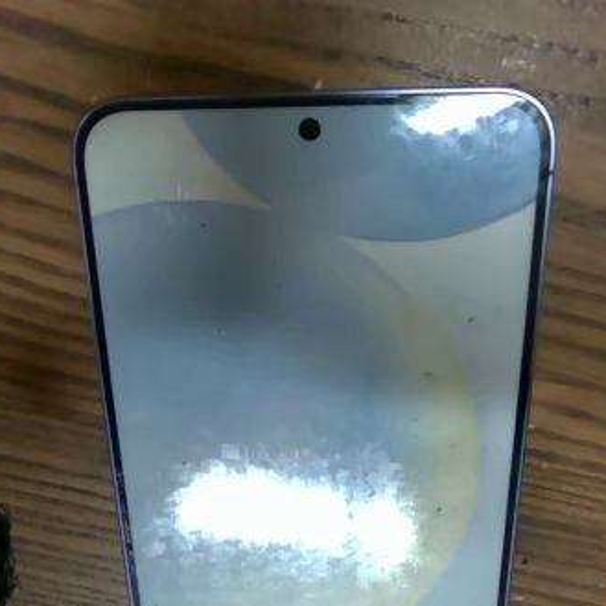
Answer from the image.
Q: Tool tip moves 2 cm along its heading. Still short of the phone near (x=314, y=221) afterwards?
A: Yes
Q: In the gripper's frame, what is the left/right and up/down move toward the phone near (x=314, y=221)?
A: Right: 0.3 cm / up: 4.3 cm
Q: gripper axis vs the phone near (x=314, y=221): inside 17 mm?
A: No
